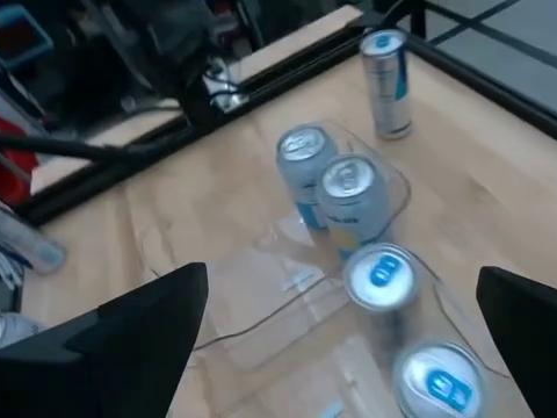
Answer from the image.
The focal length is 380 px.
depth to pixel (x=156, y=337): 7.9 centimeters.
